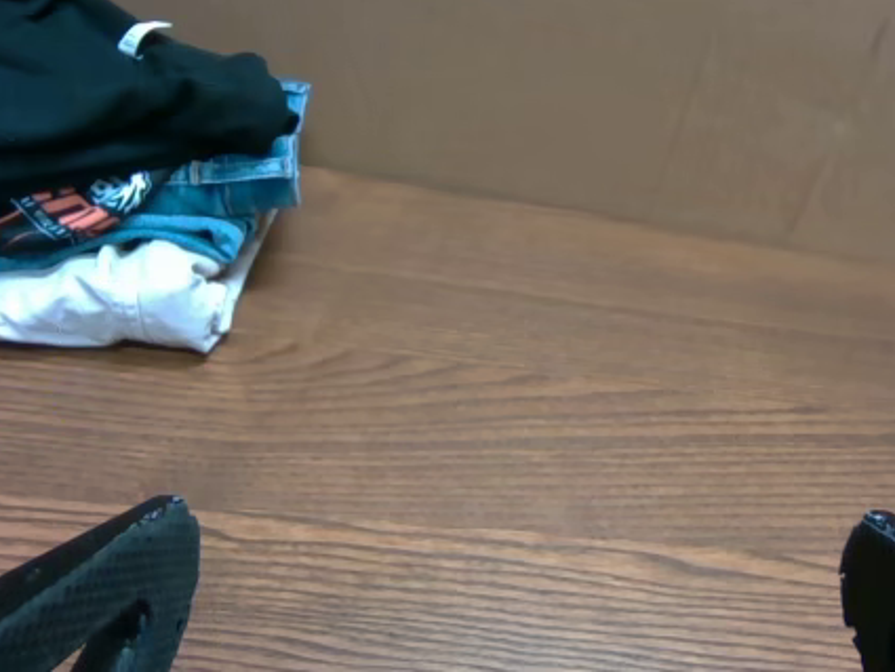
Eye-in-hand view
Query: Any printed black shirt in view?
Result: Yep
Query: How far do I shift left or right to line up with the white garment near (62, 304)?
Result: 218 mm left
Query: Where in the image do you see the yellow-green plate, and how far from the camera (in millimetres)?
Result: This image doesn't seem to have a yellow-green plate in it.
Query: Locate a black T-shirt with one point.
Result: (22, 41)
